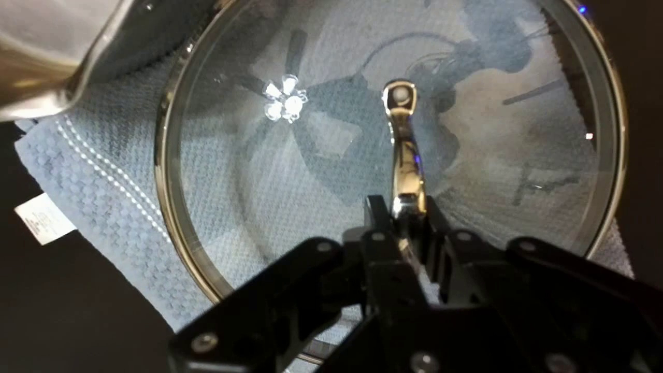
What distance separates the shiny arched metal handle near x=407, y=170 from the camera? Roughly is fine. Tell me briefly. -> It's 15 cm away.
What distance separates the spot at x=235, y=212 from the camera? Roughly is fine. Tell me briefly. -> It's 27 cm away.
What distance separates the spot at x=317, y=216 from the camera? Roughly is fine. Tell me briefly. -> It's 27 cm away.
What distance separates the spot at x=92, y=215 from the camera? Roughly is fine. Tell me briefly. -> It's 28 cm away.
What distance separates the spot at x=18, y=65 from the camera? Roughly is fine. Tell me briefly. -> It's 22 cm away.
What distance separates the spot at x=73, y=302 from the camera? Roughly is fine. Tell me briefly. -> It's 32 cm away.
